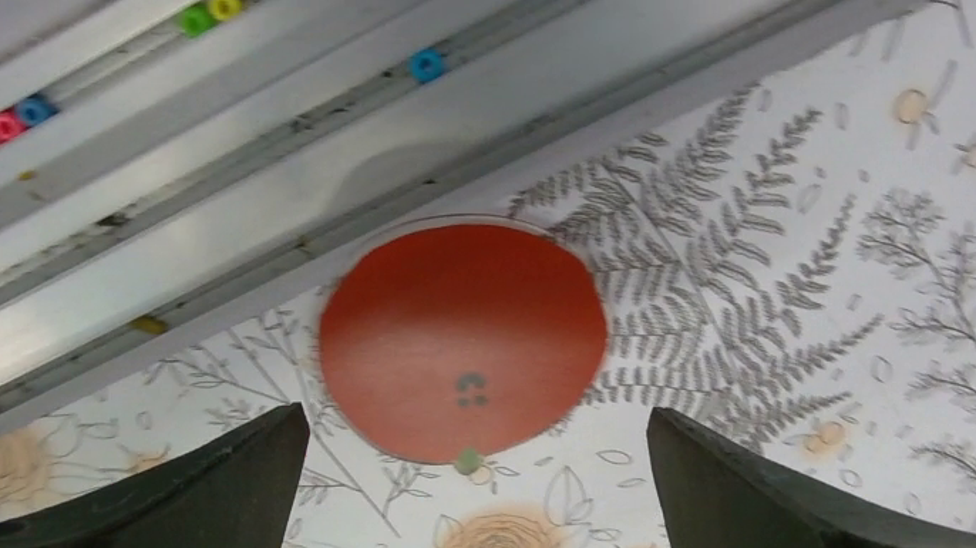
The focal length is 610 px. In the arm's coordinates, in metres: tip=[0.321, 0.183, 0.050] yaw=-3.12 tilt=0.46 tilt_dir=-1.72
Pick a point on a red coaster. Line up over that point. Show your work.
Red coaster: pixel (461, 316)
Going straight down, the gripper lands at: (465, 355)
Error right in the picture ≈ -0.002 m
Error up in the picture ≈ 0.012 m
Picture right, in the arm's axes = (cos(yaw), sin(yaw)) = (cos(-3.12), sin(-3.12)) = (-1.000, -0.022)
Picture up, in the arm's axes = (-sin(yaw), cos(yaw)) = (0.022, -1.000)
Move = error right × picture right + error up × picture up = -0.002 × (-1.000, -0.022) + 0.012 × (0.022, -1.000) = (0.002, -0.012) m
New position = tip + move = (0.321, 0.183) + (0.002, -0.012) = (0.323, 0.171) m
Distance to move = √(0.002² + (-0.012)²) = 0.012 m
Lined up already (within 0.02 m)? 0.012 < 0.02, so yes
